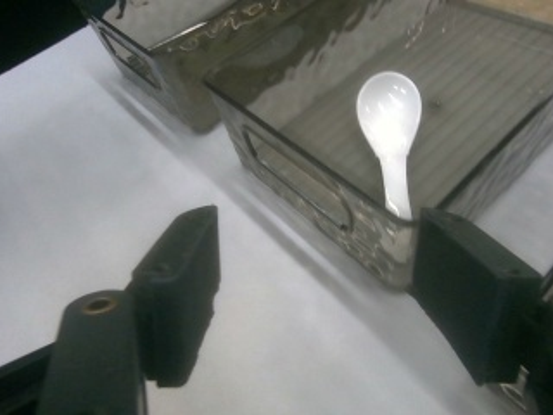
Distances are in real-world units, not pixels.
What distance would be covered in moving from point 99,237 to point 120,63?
169mm

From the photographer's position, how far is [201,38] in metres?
0.253

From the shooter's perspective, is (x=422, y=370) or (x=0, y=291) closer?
(x=422, y=370)

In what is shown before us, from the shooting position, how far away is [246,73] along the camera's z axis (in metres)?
0.238

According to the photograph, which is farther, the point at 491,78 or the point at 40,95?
the point at 40,95

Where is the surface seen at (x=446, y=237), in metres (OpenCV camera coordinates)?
(0.039, 0.007, 0.084)

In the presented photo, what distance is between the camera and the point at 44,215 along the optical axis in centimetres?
29.2

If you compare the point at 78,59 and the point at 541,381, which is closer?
the point at 541,381

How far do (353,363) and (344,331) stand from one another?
0.017m

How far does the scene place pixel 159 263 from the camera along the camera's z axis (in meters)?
0.072

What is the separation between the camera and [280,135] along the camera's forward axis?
179 millimetres

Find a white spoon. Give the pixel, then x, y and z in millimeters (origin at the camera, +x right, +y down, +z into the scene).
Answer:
(387, 121), at (75, -57, 250)

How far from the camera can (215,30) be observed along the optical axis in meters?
0.257

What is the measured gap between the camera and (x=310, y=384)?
18.7cm

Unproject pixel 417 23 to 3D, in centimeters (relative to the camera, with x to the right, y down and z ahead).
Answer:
(12.3, -16.0, 32.3)

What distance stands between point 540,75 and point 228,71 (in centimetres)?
22.4

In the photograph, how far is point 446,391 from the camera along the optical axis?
0.173m

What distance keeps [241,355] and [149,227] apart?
0.114 meters
